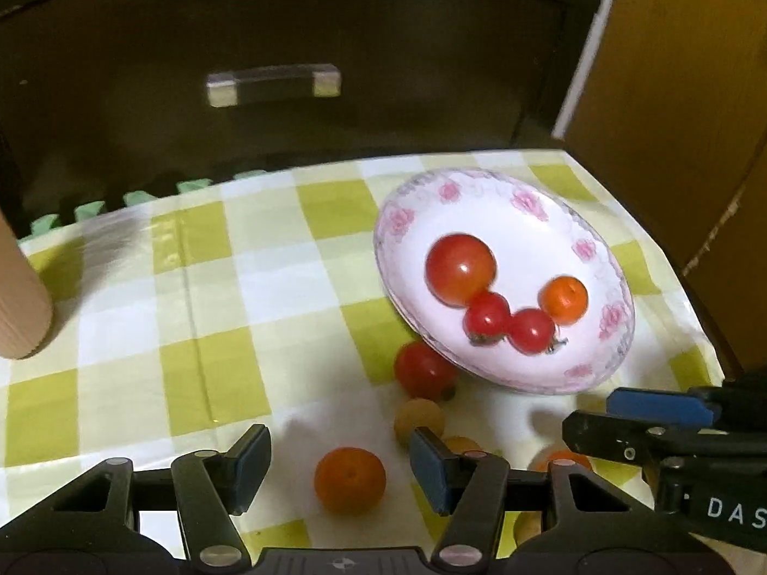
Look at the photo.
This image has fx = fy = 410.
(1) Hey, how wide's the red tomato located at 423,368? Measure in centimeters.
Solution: Best guess: 3.7 cm.
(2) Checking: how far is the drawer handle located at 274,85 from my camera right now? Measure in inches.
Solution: Close to 9.3 in.
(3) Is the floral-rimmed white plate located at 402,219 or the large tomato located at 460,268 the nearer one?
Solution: The large tomato is the nearer one.
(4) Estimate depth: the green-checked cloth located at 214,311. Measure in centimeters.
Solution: 24.0 cm.
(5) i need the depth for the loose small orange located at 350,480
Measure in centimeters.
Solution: The depth is 17.3 cm.
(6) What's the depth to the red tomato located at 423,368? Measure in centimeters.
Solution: 20.7 cm.
